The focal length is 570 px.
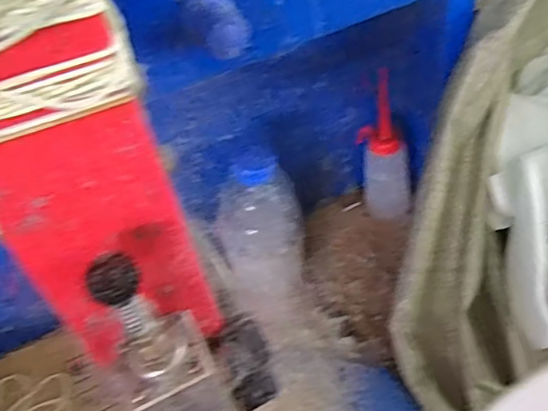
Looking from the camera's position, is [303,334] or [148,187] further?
[303,334]

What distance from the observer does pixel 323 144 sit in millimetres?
669

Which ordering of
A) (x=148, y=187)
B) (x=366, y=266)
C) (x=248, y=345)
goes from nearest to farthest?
(x=148, y=187), (x=248, y=345), (x=366, y=266)

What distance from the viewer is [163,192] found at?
20.9 cm

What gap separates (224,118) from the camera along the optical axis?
584 mm

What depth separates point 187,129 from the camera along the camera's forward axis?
22.20 inches

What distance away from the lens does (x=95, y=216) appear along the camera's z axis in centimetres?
19.9

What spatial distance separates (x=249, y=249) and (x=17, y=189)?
0.401m

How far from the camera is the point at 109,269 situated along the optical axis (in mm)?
197

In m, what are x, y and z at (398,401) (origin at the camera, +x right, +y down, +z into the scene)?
(0.114, 0.179, 0.525)

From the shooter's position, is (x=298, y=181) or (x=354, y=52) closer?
(x=354, y=52)

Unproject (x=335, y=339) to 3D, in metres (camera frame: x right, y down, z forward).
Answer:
(0.062, 0.136, 0.580)

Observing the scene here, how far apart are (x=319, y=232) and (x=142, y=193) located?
0.497 m

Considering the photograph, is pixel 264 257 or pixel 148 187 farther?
pixel 264 257

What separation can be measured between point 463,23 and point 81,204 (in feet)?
1.335

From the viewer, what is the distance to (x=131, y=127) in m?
0.185

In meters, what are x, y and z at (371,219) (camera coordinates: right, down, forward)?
(0.116, 0.017, 0.685)

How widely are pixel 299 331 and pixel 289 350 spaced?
0.022 metres

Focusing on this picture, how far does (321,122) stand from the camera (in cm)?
64.8

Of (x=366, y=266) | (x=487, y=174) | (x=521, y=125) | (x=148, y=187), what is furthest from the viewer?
(x=366, y=266)

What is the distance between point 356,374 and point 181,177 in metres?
0.261

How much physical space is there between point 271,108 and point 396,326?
0.259 metres

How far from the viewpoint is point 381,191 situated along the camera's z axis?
0.676 m
